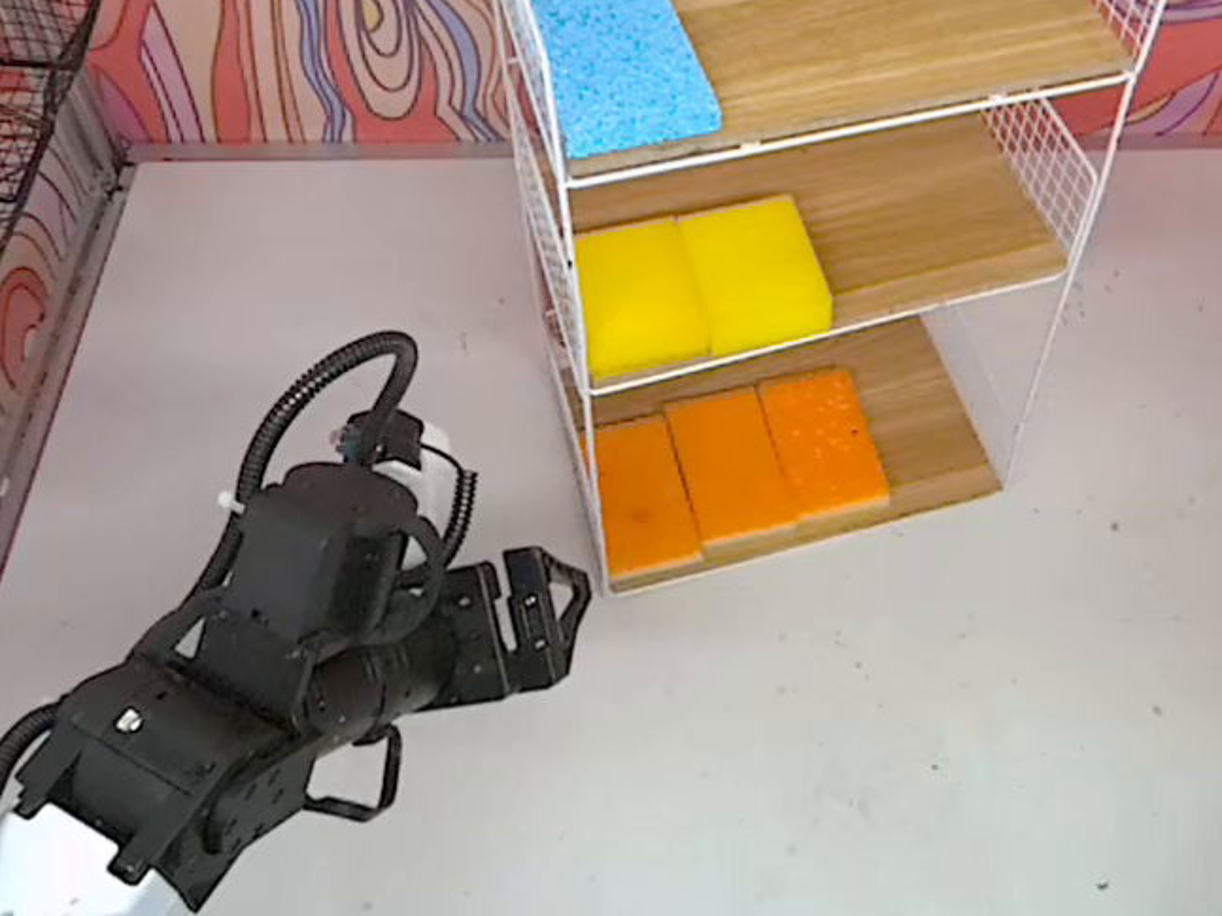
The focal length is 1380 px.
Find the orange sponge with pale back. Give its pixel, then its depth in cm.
(652, 529), 96.2 cm
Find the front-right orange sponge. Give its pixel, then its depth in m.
(822, 429), 1.010 m
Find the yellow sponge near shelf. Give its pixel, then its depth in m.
(641, 306), 0.779 m
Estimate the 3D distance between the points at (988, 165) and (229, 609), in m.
0.54
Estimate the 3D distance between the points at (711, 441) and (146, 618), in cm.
50.7
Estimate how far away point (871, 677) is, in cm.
92.4
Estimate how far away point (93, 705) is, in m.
0.51
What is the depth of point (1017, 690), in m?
0.92
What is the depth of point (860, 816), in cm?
86.4
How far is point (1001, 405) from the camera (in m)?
1.07
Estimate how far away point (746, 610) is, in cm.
96.2
